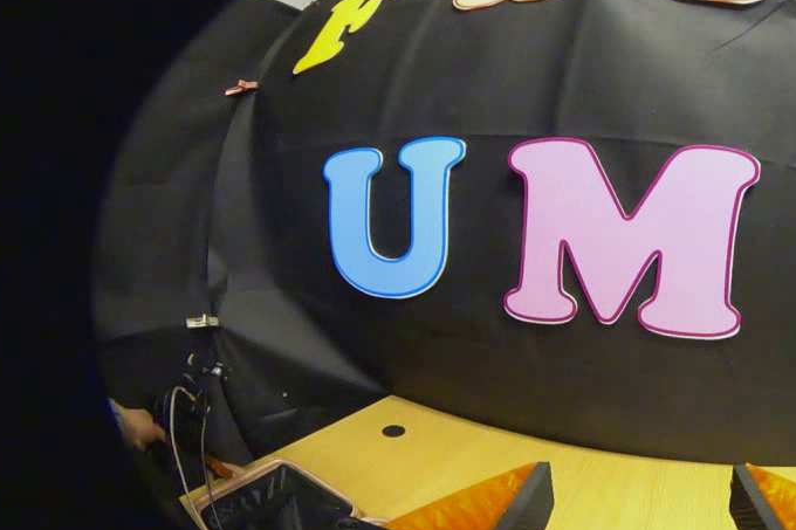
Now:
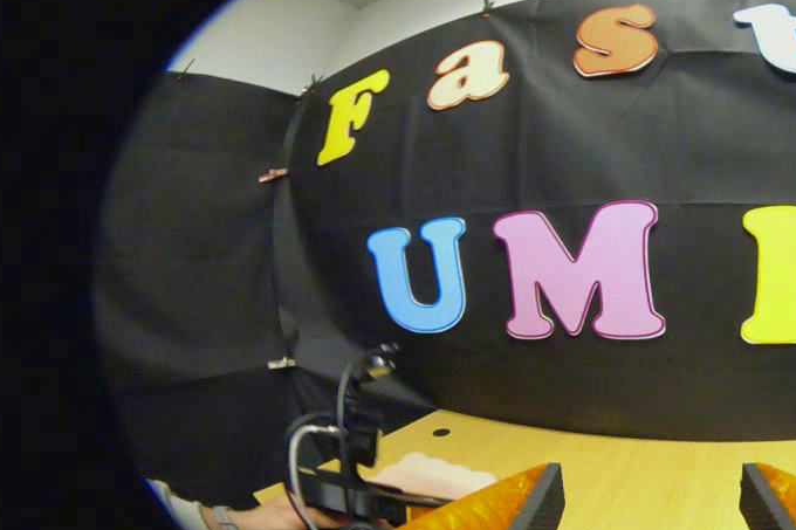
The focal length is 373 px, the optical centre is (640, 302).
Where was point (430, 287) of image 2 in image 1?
[398, 233]
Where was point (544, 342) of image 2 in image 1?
[559, 329]
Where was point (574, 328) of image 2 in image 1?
[608, 314]
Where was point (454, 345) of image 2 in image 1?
[425, 321]
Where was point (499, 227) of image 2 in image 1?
[518, 156]
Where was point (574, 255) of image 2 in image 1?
[629, 210]
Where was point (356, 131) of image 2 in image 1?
[350, 34]
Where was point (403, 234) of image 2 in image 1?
[373, 157]
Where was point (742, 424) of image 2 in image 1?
[788, 447]
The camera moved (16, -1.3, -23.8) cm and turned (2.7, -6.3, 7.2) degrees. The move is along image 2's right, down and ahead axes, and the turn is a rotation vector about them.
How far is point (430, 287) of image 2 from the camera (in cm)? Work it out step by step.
Same point in image 1: (398, 233)
Lens distortion: too large to triangulate
Estimated depth ≈ 81.3 cm
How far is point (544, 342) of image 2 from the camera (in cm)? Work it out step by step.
Same point in image 1: (559, 329)
Lens distortion: small
Corrected for the turn = (559, 329) rotated by (-2.7, 6.3, -7.2) degrees = (606, 353)
Disparity in x = 606 − 544 = 62 px
Pixels from centre = 606 − 640 = -34 px
Depth = (focal length × move right − pixels from centre × move ahead) / disparity = (373 × 16 − (-34) × (-23.8)) / 62 = (5968 − 809.2) / 62 = 5158.8 / 62 = 83.2 cm
